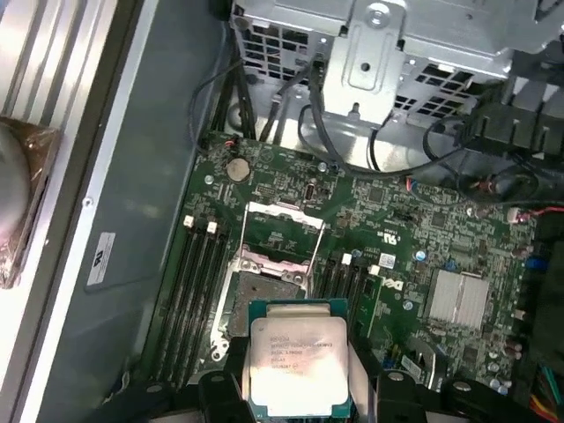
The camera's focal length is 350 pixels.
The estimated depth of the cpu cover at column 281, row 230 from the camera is 0.31 meters.
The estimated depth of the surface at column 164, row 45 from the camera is 0.20 meters.
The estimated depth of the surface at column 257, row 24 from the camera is 0.24 meters.
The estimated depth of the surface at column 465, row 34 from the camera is 0.23 meters.
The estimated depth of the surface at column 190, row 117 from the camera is 0.27 meters.
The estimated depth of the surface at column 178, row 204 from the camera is 0.30 meters.
